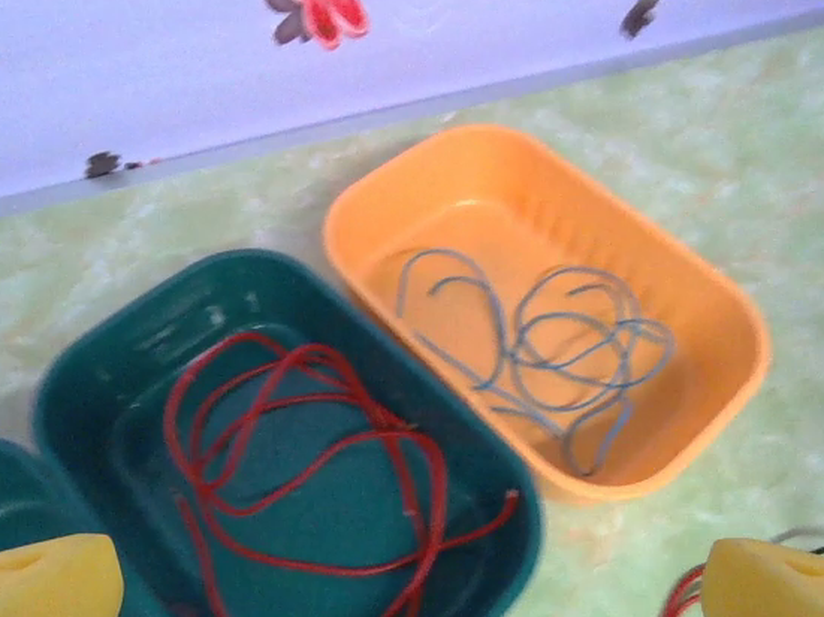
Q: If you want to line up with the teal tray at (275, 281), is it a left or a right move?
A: Left
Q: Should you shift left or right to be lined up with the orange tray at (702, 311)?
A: Right
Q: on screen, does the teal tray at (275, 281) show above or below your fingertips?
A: Above
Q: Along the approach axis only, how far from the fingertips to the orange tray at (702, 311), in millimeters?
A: 248 mm
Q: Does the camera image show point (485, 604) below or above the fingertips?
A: Below
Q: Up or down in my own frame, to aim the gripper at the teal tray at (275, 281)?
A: Down
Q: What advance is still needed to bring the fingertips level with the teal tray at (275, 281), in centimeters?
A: 25.4 cm
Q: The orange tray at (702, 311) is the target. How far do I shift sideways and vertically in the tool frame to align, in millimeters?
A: Right by 172 mm, down by 78 mm
